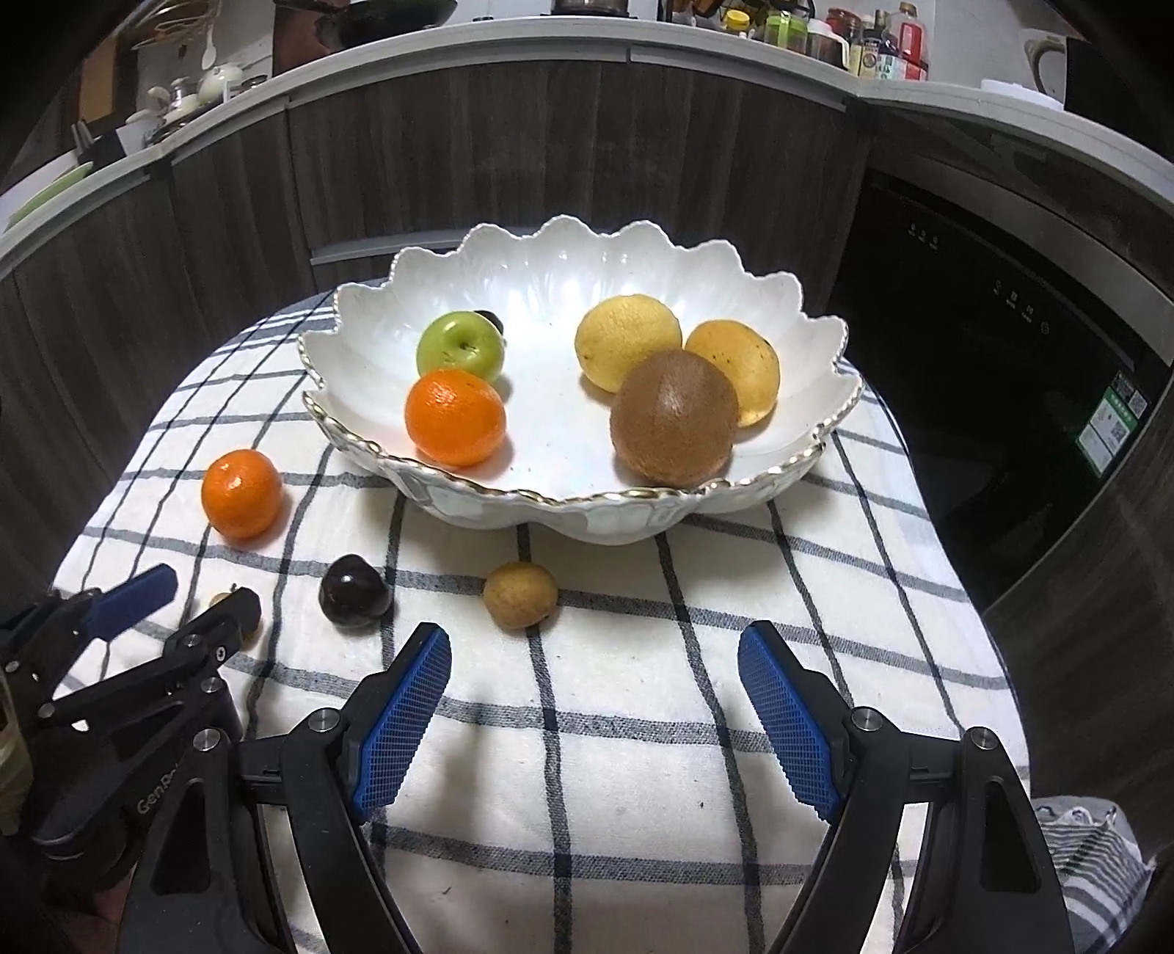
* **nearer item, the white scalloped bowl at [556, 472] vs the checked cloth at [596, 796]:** checked cloth
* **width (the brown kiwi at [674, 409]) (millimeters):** 55
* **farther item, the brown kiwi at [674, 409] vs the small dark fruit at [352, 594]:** brown kiwi
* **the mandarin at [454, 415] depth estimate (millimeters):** 185
